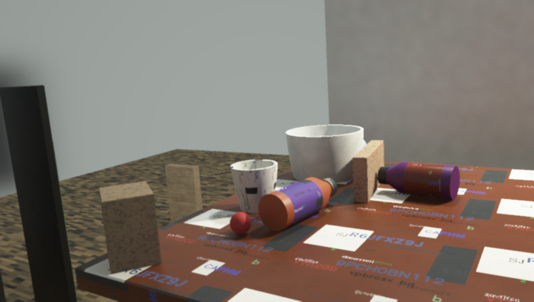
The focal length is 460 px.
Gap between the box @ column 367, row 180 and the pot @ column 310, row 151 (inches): 0.7 inches
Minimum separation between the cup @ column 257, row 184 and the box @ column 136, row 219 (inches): 6.0 inches
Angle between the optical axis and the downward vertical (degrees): 79 deg
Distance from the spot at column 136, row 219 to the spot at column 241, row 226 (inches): 5.7 inches
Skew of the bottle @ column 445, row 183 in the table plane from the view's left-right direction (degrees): 38 deg
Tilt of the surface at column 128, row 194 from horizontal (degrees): 1 deg
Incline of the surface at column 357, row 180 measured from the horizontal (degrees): 90 deg
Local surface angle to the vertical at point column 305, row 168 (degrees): 9 deg
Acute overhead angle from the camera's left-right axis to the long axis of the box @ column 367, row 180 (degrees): 67 deg
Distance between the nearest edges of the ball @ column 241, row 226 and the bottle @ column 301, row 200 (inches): 0.7 inches
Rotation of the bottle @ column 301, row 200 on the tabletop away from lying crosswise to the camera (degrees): 50 deg
